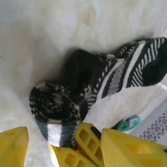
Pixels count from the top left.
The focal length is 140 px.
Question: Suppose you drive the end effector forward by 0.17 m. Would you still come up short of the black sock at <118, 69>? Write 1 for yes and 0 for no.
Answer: 0

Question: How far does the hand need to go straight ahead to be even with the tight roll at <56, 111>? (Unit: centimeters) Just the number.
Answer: 1.5

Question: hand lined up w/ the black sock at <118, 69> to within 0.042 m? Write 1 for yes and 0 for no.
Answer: 0

